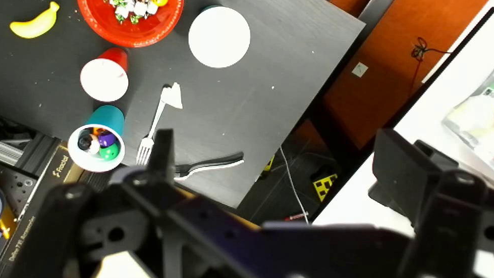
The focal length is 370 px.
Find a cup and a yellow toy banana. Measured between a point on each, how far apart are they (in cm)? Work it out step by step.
Cup: at (102, 77), depth ≈ 63.9 cm
Yellow toy banana: at (29, 29), depth ≈ 65.5 cm
Offset across the image ≈ 16.0 cm
Depth offset = 65.5 - 63.9 = 1.6 cm
Distance = √(offset across the image² + depth offset²) = √(16.0² + 1.6²) = 16.1 cm
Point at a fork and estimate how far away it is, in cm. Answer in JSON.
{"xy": [143, 143], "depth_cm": 79.3}
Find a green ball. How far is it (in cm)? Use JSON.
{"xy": [109, 151], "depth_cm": 68.7}
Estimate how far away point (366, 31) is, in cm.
151.4
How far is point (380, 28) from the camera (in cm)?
154.0
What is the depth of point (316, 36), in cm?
72.0
